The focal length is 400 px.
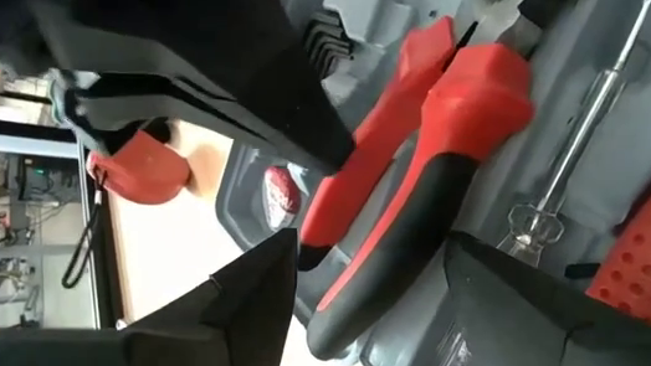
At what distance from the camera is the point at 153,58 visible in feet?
0.303

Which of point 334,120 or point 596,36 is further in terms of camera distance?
point 334,120

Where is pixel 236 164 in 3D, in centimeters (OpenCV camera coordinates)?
(-4.6, -1.0, 21.2)

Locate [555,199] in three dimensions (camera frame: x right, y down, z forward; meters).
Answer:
(0.055, 0.004, 0.094)

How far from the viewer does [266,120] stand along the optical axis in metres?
0.099

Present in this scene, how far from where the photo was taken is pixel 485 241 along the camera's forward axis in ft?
0.329

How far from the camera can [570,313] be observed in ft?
0.199

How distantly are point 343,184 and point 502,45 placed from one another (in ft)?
0.204

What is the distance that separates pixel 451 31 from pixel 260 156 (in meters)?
0.118

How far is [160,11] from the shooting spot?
0.088 metres

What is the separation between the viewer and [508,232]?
0.327 ft

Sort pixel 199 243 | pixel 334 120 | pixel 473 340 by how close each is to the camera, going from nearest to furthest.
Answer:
1. pixel 473 340
2. pixel 334 120
3. pixel 199 243

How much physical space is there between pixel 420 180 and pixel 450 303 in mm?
34

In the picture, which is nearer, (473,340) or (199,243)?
(473,340)

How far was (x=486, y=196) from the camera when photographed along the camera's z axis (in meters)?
0.100

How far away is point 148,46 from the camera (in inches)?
3.47

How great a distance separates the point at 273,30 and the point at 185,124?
0.636ft

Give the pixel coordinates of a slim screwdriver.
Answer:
(585, 112)
